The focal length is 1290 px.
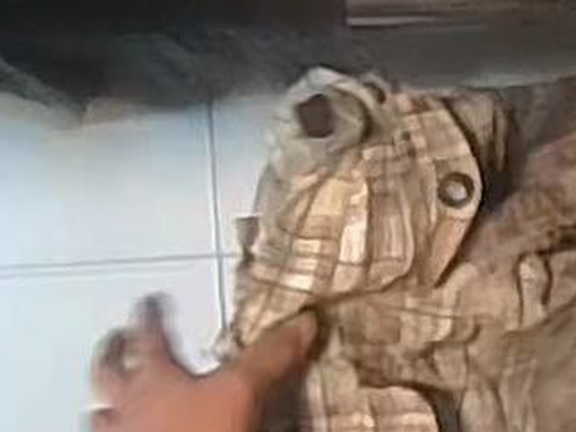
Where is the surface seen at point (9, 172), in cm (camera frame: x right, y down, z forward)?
(-28.7, -4.5, 136.7)

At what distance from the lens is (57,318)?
1.395m

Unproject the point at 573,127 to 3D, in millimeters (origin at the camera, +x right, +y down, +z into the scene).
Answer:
(176, -55, 791)

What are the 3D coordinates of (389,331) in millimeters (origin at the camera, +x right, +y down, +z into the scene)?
(52, 59, 658)

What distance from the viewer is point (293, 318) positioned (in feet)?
1.988

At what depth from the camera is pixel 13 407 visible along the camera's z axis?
1.385 m

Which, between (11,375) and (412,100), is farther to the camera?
(11,375)

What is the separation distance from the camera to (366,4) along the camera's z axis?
714 millimetres

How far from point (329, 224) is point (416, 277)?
6.9 cm

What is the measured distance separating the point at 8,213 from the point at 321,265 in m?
0.812

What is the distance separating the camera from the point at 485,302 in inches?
26.38

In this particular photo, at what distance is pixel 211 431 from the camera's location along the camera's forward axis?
0.543 m

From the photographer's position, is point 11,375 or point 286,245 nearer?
point 286,245

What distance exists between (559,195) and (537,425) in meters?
0.145

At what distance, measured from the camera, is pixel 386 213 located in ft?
2.062

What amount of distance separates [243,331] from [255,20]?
0.913 ft

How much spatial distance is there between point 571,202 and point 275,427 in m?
0.209

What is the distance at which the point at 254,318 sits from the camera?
60.9 cm

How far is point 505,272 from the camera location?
2.231 ft
